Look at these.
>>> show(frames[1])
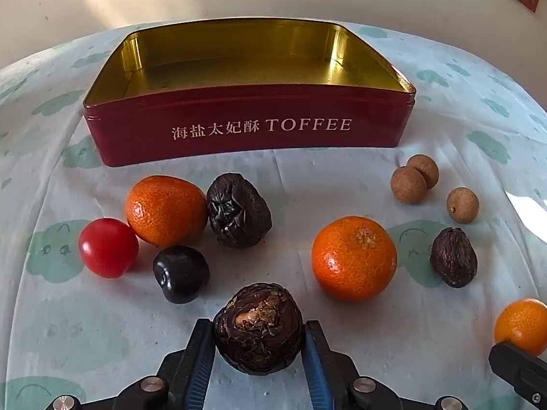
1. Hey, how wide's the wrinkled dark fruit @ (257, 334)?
Probably around 34 mm.
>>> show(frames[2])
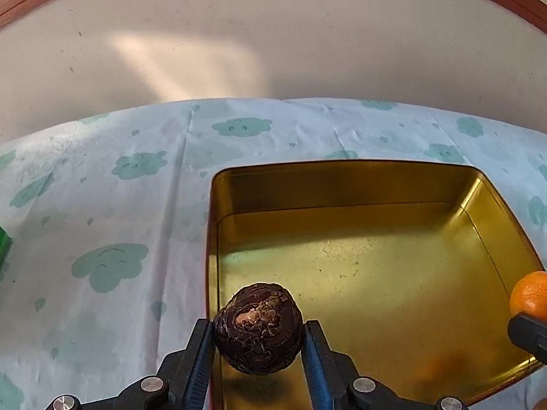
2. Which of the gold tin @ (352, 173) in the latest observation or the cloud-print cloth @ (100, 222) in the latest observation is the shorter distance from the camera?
The gold tin is nearer.
